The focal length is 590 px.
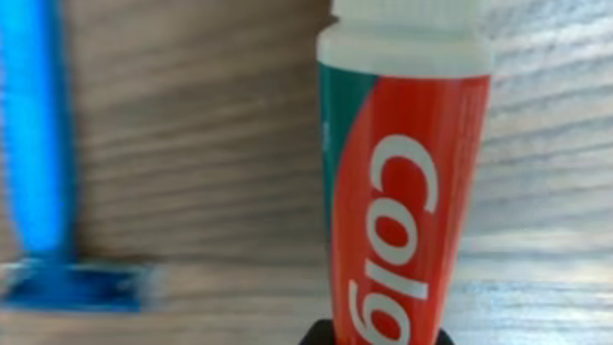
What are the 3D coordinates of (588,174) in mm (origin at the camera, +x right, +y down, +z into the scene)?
(71, 1, 142)

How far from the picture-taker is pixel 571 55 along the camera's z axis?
0.133 m

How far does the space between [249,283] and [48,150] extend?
6.2 cm

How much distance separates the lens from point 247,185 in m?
0.160

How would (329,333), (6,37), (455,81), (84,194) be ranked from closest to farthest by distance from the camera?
1. (455,81)
2. (329,333)
3. (6,37)
4. (84,194)

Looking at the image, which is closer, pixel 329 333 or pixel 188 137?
pixel 329 333

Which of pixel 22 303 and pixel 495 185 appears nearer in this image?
pixel 495 185

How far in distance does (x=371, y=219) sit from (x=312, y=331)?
0.027m

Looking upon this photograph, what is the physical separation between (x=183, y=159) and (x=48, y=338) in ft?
0.244

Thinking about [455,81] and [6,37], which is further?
[6,37]

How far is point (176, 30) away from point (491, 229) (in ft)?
0.310

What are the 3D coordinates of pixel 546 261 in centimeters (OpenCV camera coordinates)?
(6.4, 2.4, 15.3)

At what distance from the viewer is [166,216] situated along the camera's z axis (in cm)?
16.7

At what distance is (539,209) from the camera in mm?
148

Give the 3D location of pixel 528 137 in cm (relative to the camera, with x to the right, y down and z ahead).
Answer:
(5.5, -0.9, 14.2)

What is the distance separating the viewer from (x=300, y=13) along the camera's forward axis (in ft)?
0.464

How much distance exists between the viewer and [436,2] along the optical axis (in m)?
0.064

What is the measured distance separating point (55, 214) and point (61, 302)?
0.028 metres

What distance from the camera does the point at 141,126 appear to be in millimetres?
159

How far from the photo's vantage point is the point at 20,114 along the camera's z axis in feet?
0.482

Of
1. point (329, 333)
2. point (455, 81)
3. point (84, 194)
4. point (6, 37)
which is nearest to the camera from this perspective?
point (455, 81)

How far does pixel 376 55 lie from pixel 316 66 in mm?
82

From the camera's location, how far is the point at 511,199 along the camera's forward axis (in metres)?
0.148
